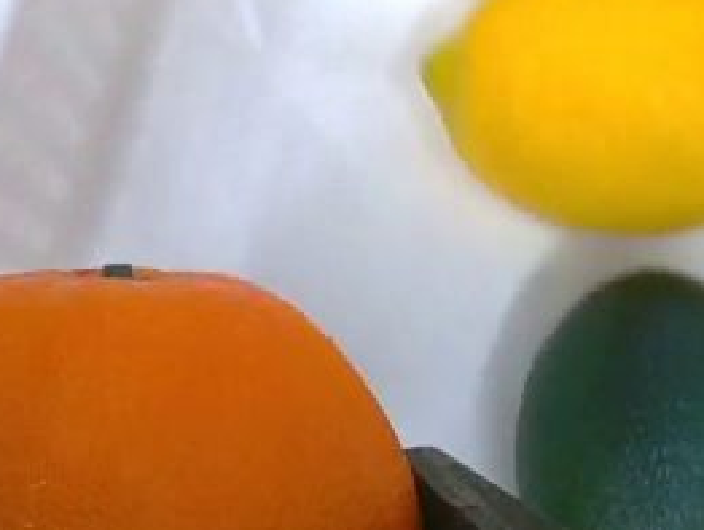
I want the one farther from the camera, the yellow lemon near (638,82) or pixel (565,248).
A) pixel (565,248)
B) the yellow lemon near (638,82)
Answer: A
I want the one farther from the camera, the white basket near (47,17) or pixel (184,380).
A) pixel (184,380)
B) the white basket near (47,17)
Answer: B
Depth estimate for pixel (141,36), please.
A) 7.4 centimeters
B) 60.1 centimeters
C) 14.9 centimeters
D) 29.9 centimeters
Answer: D
distance from camera to pixel (573,294)?
A) 29.4 centimeters
B) 12.4 centimeters
C) 19.1 centimeters
Answer: A
Report the depth value at pixel (294,12).
A) 30.5 centimeters
B) 18.0 centimeters
Answer: A
